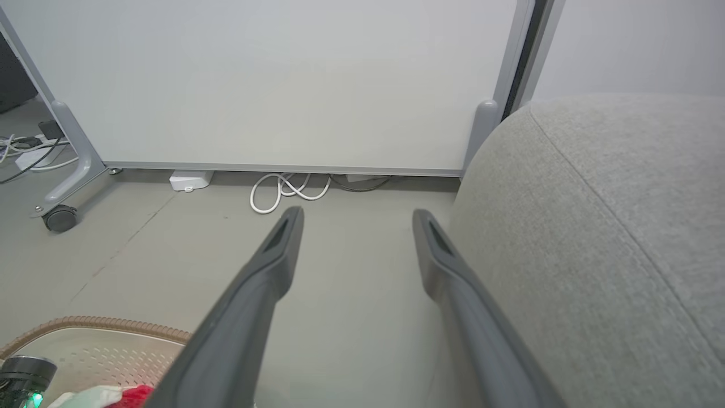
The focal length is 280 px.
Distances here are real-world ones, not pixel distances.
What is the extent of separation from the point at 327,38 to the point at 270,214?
0.394 metres

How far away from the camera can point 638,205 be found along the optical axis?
142mm

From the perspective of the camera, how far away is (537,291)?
0.166 metres

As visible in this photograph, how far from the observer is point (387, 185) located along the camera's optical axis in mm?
742

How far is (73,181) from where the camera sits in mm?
644

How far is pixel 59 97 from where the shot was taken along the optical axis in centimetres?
59.9

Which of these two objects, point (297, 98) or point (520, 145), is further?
point (297, 98)

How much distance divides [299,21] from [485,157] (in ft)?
1.317

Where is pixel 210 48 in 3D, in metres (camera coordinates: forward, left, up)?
(0.514, 0.284, 0.290)

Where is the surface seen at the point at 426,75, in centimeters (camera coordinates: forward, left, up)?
(51.8, -12.4, 23.7)

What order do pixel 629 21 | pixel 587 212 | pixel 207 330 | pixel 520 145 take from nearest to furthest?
1. pixel 207 330
2. pixel 587 212
3. pixel 520 145
4. pixel 629 21

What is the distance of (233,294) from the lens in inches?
2.75

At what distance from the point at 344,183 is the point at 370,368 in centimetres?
45.6

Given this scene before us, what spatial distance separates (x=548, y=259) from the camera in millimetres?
166

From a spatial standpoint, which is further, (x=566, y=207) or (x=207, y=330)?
(x=566, y=207)

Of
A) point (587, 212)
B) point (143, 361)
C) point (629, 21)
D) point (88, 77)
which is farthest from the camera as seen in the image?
point (88, 77)

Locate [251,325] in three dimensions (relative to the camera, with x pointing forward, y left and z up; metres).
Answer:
(0.066, 0.026, -0.030)

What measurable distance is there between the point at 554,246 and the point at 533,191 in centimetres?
5.2

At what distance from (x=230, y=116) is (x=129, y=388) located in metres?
0.501

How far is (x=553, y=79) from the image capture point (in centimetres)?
50.4

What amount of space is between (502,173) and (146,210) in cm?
78.6

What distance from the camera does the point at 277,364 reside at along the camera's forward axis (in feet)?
1.316

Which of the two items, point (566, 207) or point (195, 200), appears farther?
point (195, 200)
